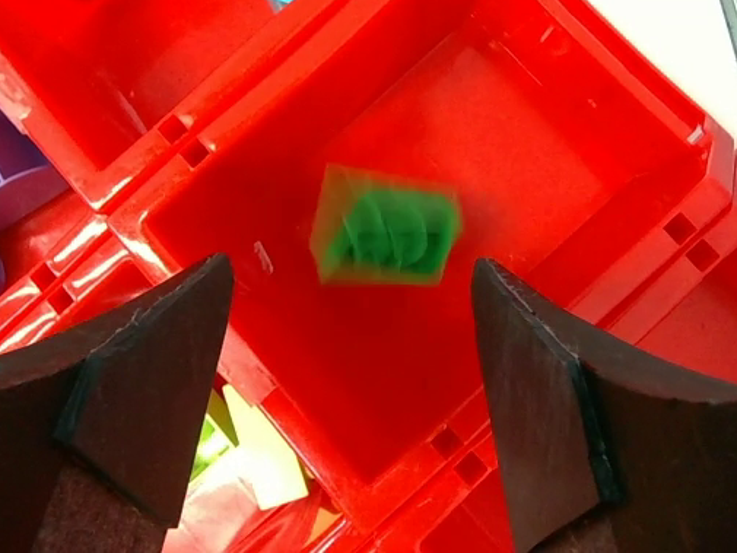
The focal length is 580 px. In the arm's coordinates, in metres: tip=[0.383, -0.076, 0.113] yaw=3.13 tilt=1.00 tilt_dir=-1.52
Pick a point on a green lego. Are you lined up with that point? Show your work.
Green lego: pixel (387, 228)
Going straight down, the gripper lands at: (373, 270)
Gap right in the picture ≈ 0.006 m
Gap up in the picture ≈ 0.014 m
Picture right, in the arm's axes = (cos(yaw), sin(yaw)) = (cos(3.13), sin(3.13)) = (-1.000, 0.012)
Picture up, in the arm's axes = (-sin(yaw), cos(yaw)) = (-0.012, -1.000)
Move = gap right × picture right + gap up × picture up = 0.006 × (-1.000, 0.012) + 0.014 × (-0.012, -1.000) = (-0.006, -0.014) m
Goal = tip + move = (0.383, -0.076) + (-0.006, -0.014) = (0.377, -0.090) m
Length of the move = √((-0.006)² + (-0.014)²) = 0.015 m
Lined up (within 0.02 m)? 0.015 < 0.02, so yes
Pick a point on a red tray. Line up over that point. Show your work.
Red tray: pixel (329, 13)
Going straight down, the gripper lands at: (373, 270)
Gap right in the picture ≈ -0.008 m
Gap up in the picture ≈ 0.076 m
Picture right, in the arm's axes = (cos(yaw), sin(yaw)) = (cos(3.13), sin(3.13)) = (-1.000, 0.012)
Picture up, in the arm's axes = (-sin(yaw), cos(yaw)) = (-0.012, -1.000)
Move = gap right × picture right + gap up × picture up = -0.008 × (-1.000, 0.012) + 0.076 × (-0.012, -1.000) = (0.007, -0.076) m
Goal = tip + move = (0.383, -0.076) + (0.007, -0.076) = (0.390, -0.152) m
Length of the move = √(0.007² + (-0.076)²) = 0.076 m
Lined up before moving (within 0.02 m)? 0.076 ≥ 0.02, so no
